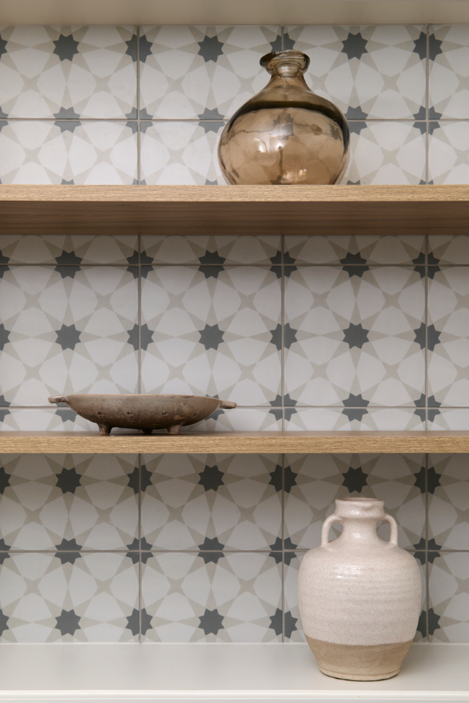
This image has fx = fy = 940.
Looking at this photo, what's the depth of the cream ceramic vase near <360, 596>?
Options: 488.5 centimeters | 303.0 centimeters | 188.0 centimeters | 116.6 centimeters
116.6 centimeters
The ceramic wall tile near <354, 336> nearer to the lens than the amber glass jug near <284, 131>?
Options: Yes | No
No
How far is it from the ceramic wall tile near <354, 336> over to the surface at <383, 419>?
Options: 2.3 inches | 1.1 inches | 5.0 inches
5.0 inches
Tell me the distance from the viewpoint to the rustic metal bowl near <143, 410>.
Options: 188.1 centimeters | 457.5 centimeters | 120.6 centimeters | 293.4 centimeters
120.6 centimeters
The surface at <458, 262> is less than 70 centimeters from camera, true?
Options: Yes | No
No
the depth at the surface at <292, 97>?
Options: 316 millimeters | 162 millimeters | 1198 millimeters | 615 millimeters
1198 millimeters
